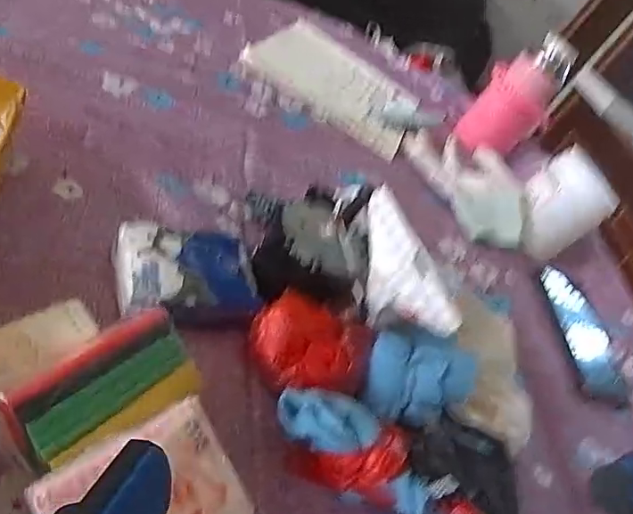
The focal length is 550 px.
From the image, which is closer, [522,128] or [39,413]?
[39,413]

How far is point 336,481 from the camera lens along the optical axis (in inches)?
9.42

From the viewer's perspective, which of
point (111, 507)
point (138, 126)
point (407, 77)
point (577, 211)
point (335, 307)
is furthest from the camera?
point (407, 77)

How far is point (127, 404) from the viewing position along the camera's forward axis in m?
0.197

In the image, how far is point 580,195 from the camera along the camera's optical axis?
1.642ft

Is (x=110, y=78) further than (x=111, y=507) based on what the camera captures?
Yes

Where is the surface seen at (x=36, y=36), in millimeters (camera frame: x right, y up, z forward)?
(-232, 177, 377)

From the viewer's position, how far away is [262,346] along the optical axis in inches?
10.35

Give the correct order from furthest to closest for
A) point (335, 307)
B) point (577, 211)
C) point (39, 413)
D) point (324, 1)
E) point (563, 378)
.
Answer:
1. point (324, 1)
2. point (577, 211)
3. point (563, 378)
4. point (335, 307)
5. point (39, 413)

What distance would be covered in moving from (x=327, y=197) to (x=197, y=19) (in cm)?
34.2

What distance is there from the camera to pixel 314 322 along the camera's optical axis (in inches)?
10.78

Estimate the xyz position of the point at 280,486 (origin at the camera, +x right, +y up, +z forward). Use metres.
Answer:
(-0.019, -0.104, 0.236)

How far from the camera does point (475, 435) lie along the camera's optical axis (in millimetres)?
248

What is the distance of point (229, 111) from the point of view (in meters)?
0.441

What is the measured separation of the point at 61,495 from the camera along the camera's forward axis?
0.491ft

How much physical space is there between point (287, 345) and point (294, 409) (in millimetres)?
33

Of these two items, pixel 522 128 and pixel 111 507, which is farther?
pixel 522 128

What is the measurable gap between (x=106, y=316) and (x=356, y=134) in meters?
0.347

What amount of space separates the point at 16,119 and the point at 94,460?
18.8 centimetres

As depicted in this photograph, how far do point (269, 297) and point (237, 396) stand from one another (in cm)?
5.9

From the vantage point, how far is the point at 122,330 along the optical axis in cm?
20.6

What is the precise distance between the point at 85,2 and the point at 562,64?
0.542 m

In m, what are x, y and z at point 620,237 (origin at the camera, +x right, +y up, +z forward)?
(0.704, 0.053, 1.141)
